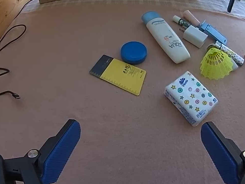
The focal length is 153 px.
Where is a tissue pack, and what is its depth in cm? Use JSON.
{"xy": [192, 97], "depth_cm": 21.9}
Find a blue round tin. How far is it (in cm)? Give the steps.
Position in the image: (133, 52)
Opposite edges: (120, 53), (147, 53)
Apparent size = 147 - 120 = 27 px
True size ≈ 5.0 cm
Depth = focal length × true size / apparent size = 153 × 5.0 / 27 = 28.3 cm
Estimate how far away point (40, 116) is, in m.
0.216
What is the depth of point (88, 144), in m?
0.201
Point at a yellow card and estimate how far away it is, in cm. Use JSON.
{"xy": [118, 73], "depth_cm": 26.8}
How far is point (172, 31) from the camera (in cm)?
30.2
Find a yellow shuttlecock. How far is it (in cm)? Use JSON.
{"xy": [215, 63], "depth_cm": 25.6}
